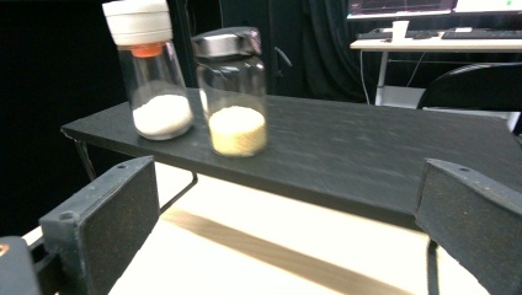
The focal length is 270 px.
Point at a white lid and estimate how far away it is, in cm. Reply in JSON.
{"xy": [138, 17], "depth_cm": 23.8}
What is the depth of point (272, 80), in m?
1.77
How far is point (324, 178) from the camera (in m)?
0.21
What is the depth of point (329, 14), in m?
2.03
